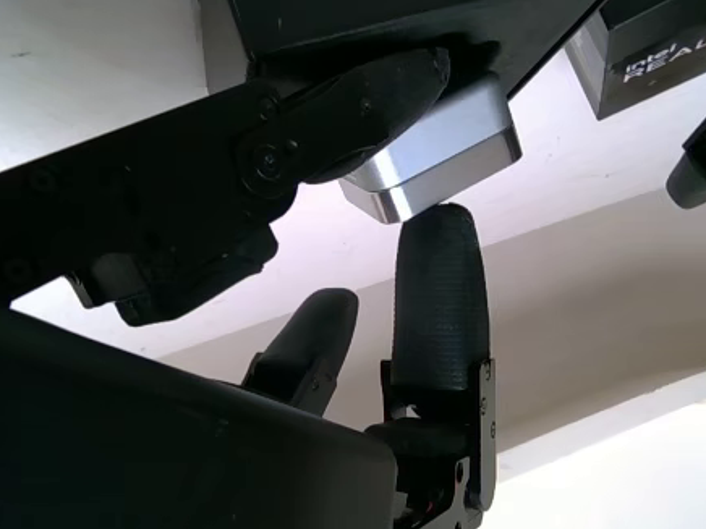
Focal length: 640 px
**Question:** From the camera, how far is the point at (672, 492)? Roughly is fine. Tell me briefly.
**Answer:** Looks like 1073 mm.

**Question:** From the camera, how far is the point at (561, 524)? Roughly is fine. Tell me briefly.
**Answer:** Looks like 1033 mm.

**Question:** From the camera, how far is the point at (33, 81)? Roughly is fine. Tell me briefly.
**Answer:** Looks like 168 mm.

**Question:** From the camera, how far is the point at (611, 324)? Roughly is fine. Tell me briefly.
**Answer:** Looks like 1078 mm.

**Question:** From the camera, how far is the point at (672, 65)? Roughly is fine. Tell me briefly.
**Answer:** Looks like 222 mm.

